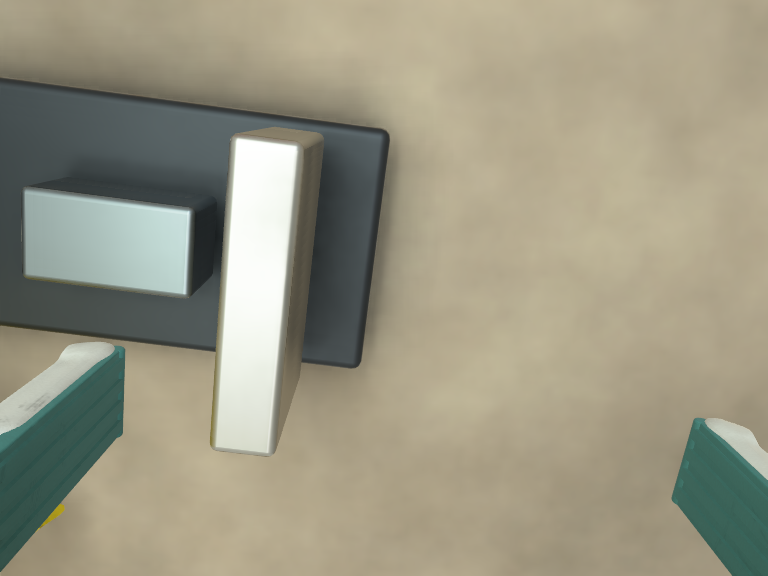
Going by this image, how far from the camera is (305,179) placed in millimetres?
272

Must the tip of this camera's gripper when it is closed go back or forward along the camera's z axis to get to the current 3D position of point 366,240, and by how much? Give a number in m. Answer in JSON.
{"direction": "forward", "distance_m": 0.219}

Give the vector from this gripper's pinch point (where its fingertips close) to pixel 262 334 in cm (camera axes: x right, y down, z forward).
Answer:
(-5.7, -1.5, 10.6)

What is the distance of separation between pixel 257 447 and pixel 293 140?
0.134 metres

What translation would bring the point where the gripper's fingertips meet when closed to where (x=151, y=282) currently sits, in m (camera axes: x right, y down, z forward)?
(-0.128, -0.038, 0.175)

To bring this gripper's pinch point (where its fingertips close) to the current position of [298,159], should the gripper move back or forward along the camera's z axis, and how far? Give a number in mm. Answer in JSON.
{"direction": "forward", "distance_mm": 87}

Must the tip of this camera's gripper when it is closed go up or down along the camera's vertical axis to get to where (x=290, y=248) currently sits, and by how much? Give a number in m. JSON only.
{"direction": "up", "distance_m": 0.051}

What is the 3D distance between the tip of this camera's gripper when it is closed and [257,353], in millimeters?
124

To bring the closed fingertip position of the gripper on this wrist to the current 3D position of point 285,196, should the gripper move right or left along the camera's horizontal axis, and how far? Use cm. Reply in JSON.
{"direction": "left", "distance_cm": 4.5}

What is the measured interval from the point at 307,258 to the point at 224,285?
65mm

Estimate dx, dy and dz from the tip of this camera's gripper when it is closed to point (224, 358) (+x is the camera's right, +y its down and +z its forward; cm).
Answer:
(-7.4, -0.5, 10.9)

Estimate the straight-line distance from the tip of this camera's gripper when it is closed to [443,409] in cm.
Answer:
29.6

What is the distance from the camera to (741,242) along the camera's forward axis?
1.398 ft

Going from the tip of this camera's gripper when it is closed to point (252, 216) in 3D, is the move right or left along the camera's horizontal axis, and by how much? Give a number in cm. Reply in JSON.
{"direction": "left", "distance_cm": 5.9}

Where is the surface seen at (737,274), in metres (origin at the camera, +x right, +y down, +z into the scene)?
(0.234, -0.009, 0.432)

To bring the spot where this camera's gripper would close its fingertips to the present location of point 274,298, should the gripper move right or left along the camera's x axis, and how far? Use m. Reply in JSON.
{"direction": "left", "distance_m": 0.051}

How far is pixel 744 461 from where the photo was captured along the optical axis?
0.482 feet

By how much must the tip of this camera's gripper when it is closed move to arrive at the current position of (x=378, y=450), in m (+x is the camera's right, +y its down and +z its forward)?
(-0.010, 0.081, 0.299)

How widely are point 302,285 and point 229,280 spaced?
0.181 ft

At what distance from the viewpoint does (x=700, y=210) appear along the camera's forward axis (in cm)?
42.1
